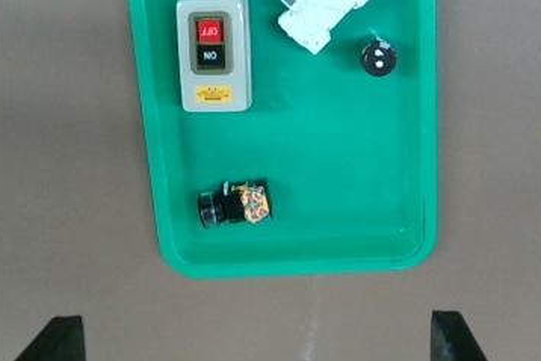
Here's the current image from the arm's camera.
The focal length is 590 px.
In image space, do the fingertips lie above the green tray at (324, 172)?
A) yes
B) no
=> B)
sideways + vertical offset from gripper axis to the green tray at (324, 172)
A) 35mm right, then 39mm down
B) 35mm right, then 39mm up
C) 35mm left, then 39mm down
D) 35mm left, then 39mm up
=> A)
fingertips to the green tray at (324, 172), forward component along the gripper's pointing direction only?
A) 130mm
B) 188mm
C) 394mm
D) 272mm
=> C)
